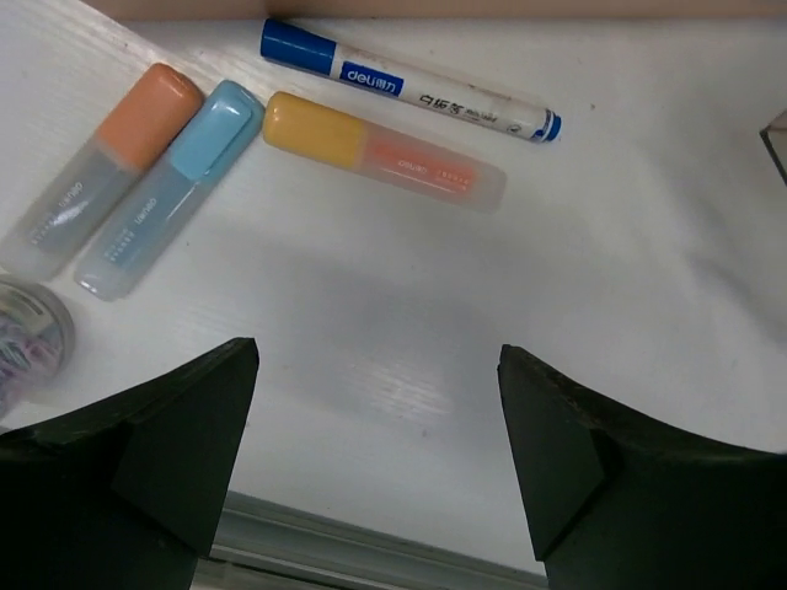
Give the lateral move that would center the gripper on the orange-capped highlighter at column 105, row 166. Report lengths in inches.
left 4.7 in
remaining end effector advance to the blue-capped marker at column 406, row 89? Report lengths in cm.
about 13.0 cm
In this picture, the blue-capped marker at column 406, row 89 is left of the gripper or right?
right
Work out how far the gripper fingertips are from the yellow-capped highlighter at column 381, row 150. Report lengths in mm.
about 111 mm
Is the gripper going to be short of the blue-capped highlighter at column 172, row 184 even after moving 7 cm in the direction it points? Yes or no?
yes
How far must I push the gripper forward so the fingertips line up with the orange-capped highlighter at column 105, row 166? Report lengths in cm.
about 9.1 cm
